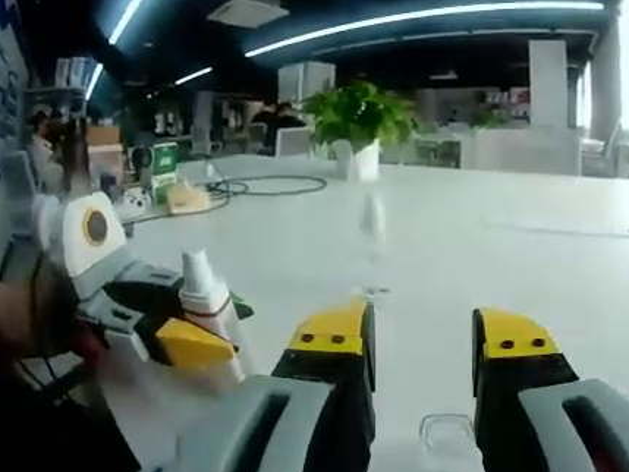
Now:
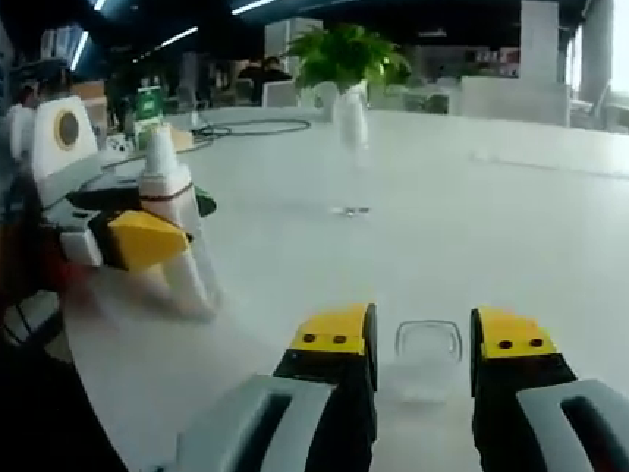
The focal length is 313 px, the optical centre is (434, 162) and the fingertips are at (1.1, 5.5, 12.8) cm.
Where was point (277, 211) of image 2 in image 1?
[300, 291]
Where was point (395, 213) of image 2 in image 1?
[413, 288]
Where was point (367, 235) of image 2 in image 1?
[388, 317]
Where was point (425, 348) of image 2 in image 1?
[445, 436]
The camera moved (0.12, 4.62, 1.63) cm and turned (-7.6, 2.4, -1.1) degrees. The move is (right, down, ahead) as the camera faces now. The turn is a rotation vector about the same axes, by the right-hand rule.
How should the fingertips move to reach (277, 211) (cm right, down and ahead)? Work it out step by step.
In image 1: (300, 291)
Lens distortion: too large to triangulate
Depth by eye: about 29.4 cm
Right of the camera: about -16.3 cm
Down from the camera: about 5.1 cm
From the fingertips = (right, down, depth) - fingertips = (-16.3, 5.1, 29.4) - (1.1, 5.5, 12.8) = (-17.4, -0.4, 16.6) cm
Is that point where the fingertips would close? no
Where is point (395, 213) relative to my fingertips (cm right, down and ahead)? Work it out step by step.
In image 1: (413, 288)
Lens distortion: too large to triangulate
Depth by eye: about 31.1 cm
Right of the camera = (x - centre x) * depth / focal length = (395 - 434) * 31.1 / 313 = -3.9 cm
Down from the camera = (y - centre y) * depth / focal length = (213 - 162) * 31.1 / 313 = 5.1 cm
From the fingertips = (right, down, depth) - fingertips = (-3.9, 5.1, 31.1) - (1.1, 5.5, 12.8) = (-5.0, -0.4, 18.3) cm
Is that point where the fingertips would close? no
